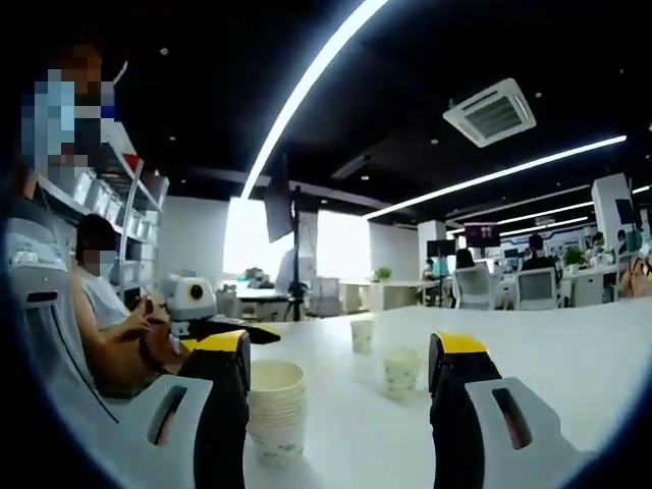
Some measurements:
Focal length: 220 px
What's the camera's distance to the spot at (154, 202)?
221.5 centimeters.
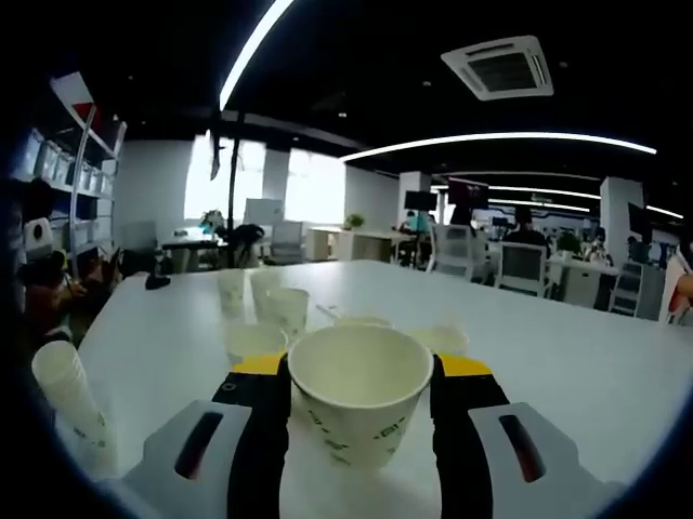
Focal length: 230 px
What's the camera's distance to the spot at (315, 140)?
507.3 centimeters.
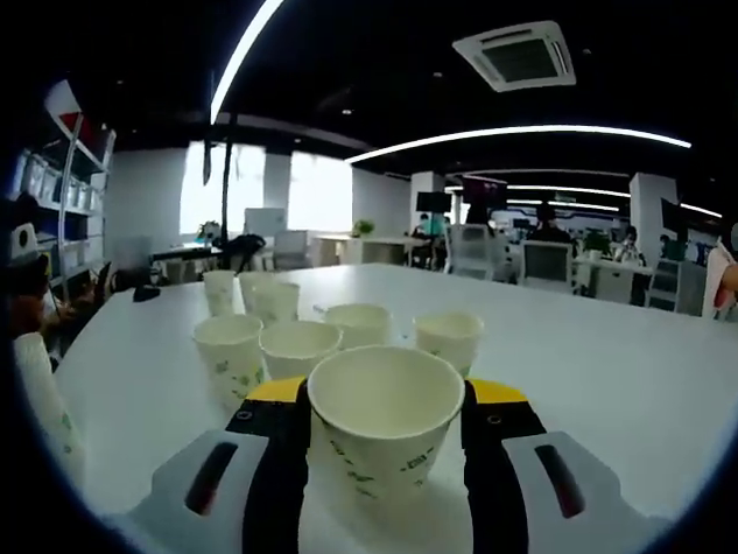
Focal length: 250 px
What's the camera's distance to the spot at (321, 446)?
16.4 centimeters.
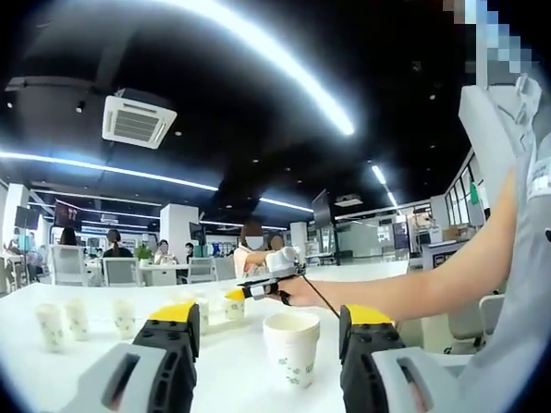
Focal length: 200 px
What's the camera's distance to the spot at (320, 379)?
18.8 centimeters.
